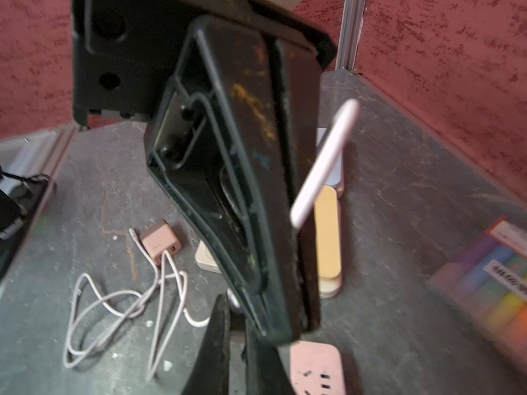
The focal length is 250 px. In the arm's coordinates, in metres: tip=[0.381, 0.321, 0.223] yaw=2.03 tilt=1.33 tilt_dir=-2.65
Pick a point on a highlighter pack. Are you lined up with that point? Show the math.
Highlighter pack: at (510, 298)
Where the gripper would land if it went straight down: (232, 311)
Error right in the image ≈ 0.256 m
Error up in the image ≈ 0.072 m
Image right, in the arm's axes = (cos(yaw), sin(yaw)) = (cos(2.03), sin(2.03)) = (-0.443, 0.896)
Image up, in the arm's axes = (-sin(yaw), cos(yaw)) = (-0.896, -0.443)
Move = error right * image right + error up * image up = 0.256 * (-0.443, 0.896) + 0.072 * (-0.896, -0.443) = (-0.178, 0.197) m
Target = tip + move = (0.381, 0.321) + (-0.178, 0.197) = (0.203, 0.518) m
Distance to move = sqrt((-0.178)^2 + 0.197^2) = 0.266 m
Lined up (within 0.02 m)? 0.266 >= 0.02, so no
